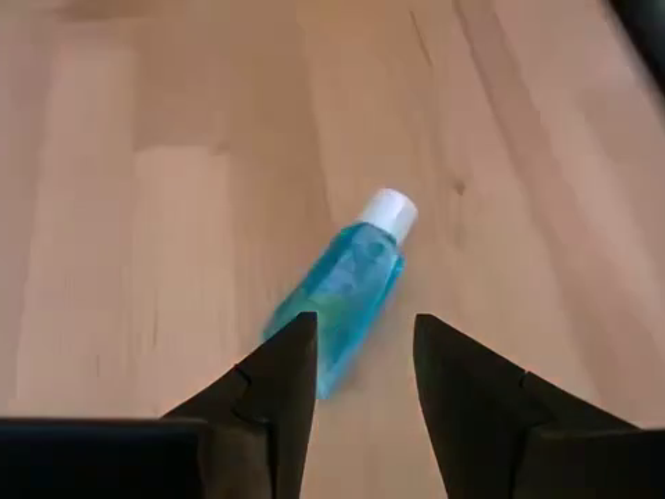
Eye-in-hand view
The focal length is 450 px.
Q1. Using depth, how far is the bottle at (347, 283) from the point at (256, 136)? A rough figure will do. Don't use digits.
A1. eleven centimetres

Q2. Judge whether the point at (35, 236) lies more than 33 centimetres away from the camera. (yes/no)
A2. no

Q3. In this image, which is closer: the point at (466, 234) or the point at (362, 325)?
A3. the point at (362, 325)

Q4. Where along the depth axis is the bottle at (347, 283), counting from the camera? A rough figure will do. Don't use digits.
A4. eighteen centimetres

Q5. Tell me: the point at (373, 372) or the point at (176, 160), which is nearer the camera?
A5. the point at (373, 372)

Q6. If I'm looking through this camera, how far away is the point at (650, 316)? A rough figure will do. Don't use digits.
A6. twenty-one centimetres

